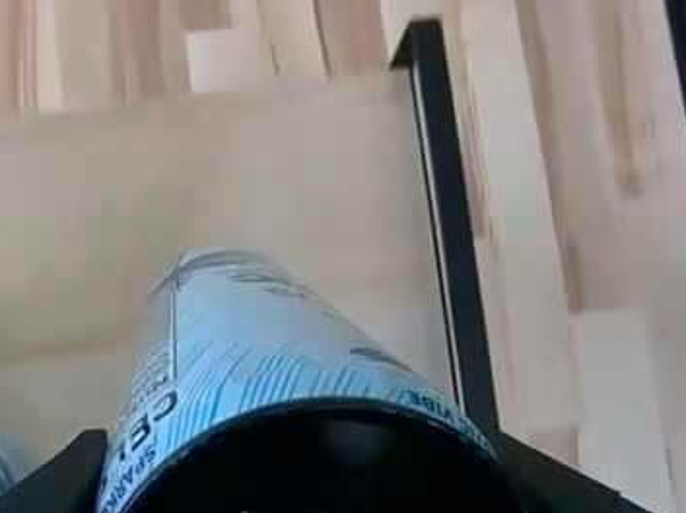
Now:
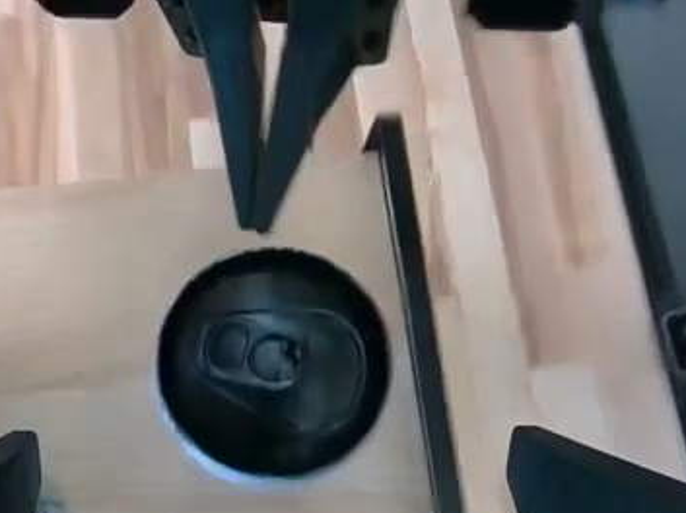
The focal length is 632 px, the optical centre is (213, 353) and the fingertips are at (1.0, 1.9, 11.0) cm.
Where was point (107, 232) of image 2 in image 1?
[97, 172]
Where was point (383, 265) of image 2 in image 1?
[414, 203]
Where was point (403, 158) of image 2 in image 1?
[443, 71]
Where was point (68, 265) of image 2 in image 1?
[49, 213]
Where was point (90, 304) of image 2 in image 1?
[76, 257]
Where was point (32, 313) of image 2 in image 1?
[7, 271]
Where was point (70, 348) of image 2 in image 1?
[54, 310]
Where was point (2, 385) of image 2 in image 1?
out of view
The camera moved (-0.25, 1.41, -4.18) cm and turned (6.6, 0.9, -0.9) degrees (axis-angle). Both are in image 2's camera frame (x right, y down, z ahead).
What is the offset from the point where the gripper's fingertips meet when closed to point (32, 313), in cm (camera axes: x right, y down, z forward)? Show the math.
Same point in image 1: (7, 271)
Lens distortion: small
Without the rotation = (7, 271) rotated by (-6.6, -0.9, 0.9) degrees = (-1, 341)
Parallax in x = -1 - 32 = -33 px
Pixels from centre = -1 - 213 = -214 px
Depth = (focal length * move right - pixels from centre * move ahead) / parallax = (632 * (-0.25) - (-214) * (-4.18)) / (-33) = (-158 - 894.52) / (-33) = -1052.52 / (-33) = 31.9 cm
Right of the camera = (x - centre x) * depth / focal length = (32 - 213) * 31.9 / 632 = -9.1 cm
Down from the camera = (y - centre y) * depth / focal length = (313 - 353) * 31.9 / 632 = -2.0 cm
Offset = (right, down, depth) - fingertips = (-9.1, -2.0, 31.9) - (1.0, 1.9, 11.0) = (-10.1, -3.9, 20.9) cm
Between the fingers? no
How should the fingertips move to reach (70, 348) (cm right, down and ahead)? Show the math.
Same point in image 1: (54, 310)
Lens distortion: small
Without the rotation = (54, 310) rotated by (-6.6, -0.9, 0.9) degrees = (44, 380)
Parallax in y = 380 - 348 = 32 px
Pixels from centre = 380 - 353 = 27 px
Depth = (focal length * move down - pixels from centre * move ahead) / parallax = (632 * 1.41 - 27 * (-4.18)) / 32 = (891.12 - (-112.86)) / 32 = 1003.98 / 32 = 31.4 cm
Right of the camera = (x - centre x) * depth / focal length = (70 - 213) * 31.4 / 632 = -7.1 cm
Down from the camera = (y - centre y) * depth / focal length = (348 - 353) * 31.4 / 632 = -0.2 cm
Offset = (right, down, depth) - fingertips = (-7.1, -0.2, 31.4) - (1.0, 1.9, 11.0) = (-8.1, -2.1, 20.4) cm
Between the fingers? no
